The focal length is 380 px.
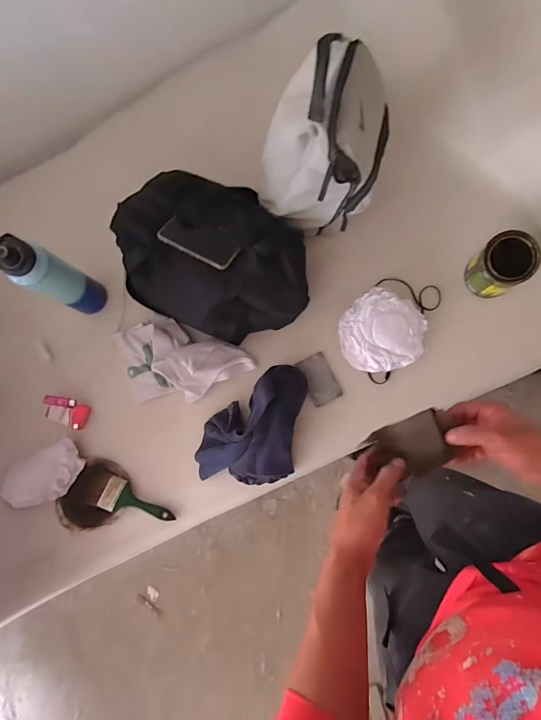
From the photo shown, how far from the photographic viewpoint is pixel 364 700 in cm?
36.3

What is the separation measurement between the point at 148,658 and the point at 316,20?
201.5 cm

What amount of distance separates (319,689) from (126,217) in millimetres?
859

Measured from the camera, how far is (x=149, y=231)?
2.745ft

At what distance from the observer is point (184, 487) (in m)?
0.927

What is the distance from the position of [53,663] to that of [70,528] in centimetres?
95.1

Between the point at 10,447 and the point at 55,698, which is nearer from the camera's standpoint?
the point at 10,447

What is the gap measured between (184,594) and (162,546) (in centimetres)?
20.7

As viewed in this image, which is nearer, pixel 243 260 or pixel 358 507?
pixel 358 507

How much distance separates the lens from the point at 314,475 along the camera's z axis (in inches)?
52.38

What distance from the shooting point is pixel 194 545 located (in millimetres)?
1373

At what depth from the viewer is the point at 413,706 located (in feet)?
0.971

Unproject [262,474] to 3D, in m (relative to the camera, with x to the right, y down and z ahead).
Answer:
(-0.017, 0.251, 0.824)

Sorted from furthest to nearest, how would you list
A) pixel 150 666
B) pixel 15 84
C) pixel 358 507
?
pixel 150 666 → pixel 15 84 → pixel 358 507

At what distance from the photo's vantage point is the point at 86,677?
1.391m

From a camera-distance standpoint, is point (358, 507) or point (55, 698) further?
point (55, 698)

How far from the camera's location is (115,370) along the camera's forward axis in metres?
0.989

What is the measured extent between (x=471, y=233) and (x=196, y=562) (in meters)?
1.360

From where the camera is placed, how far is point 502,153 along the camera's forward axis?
31.93 inches

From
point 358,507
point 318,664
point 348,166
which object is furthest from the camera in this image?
point 348,166

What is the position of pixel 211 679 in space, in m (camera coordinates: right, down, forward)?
(-0.217, 1.176, 1.358)

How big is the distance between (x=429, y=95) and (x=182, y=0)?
0.579 metres

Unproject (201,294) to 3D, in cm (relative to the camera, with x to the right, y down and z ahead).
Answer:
(-14.4, -13.7, 82.8)
